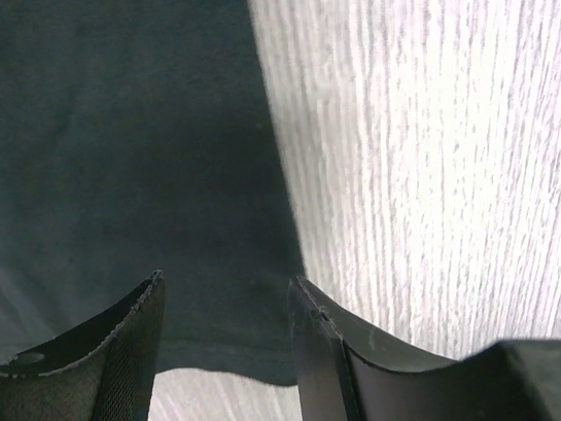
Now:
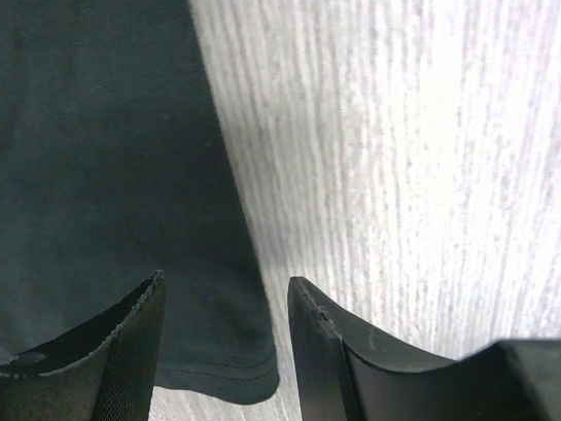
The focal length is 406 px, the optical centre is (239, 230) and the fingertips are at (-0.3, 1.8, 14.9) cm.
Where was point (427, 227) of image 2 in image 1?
[472, 211]
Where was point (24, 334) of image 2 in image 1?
[69, 314]
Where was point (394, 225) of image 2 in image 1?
[438, 210]
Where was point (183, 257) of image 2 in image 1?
[227, 241]
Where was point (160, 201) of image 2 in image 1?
[207, 184]
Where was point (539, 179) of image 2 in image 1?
out of view
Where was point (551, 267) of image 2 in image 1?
out of view
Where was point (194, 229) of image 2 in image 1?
[239, 213]
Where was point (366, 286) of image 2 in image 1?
[407, 271]
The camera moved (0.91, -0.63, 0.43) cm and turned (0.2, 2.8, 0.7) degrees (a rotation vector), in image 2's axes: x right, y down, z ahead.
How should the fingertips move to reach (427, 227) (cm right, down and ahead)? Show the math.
Same point in image 1: (472, 211)
Lens distortion: small
Corrected for the turn = (472, 211) rotated by (-0.2, -2.8, -0.7) degrees = (446, 210)
Parallax in x = 446 − 427 = 19 px
Pixels from centre = 446 − 239 = 207 px
Depth = (focal length × move right − pixels from centre × move ahead) ÷ parallax = (406 × 0.91 − 207 × 0.43) ÷ 19 = (369.46 − 89.01) ÷ 19 = 280.45 ÷ 19 = 14.8 cm
Right of the camera = (x − centre x) × depth ÷ focal length = (427 − 239) × 14.8 ÷ 406 = 6.9 cm
Down from the camera = (y − centre y) × depth ÷ focal length = (227 − 230) × 14.8 ÷ 406 = -0.1 cm
Offset = (right, down, depth) − fingertips = (6.9, -0.1, 14.8) − (-0.3, 1.8, 14.9) = (7.2, -1.9, -0.1) cm
Would the fingertips close on that exact spot? no
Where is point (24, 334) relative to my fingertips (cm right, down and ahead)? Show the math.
Same point in image 1: (69, 314)
Lens distortion: small
Corrected for the turn = (69, 314) rotated by (-0.2, -2.8, -0.7) degrees = (46, 320)
Parallax in x = 46 − 24 = 22 px
Pixels from centre = 46 − 239 = -193 px
Depth = (focal length × move right − pixels from centre × move ahead) ÷ parallax = (406 × 0.91 − (-193) × 0.43) ÷ 22 = (369.46 − (-82.99)) ÷ 22 = 452.45 ÷ 22 = 20.6 cm
Right of the camera ≈ -11.1 cm
Down from the camera ≈ 5.3 cm
Offset = (right, down, depth) − fingertips = (-11.1, 5.3, 20.6) − (-0.3, 1.8, 14.9) = (-10.8, 3.5, 5.7) cm
Would the fingertips close on that exact spot? no
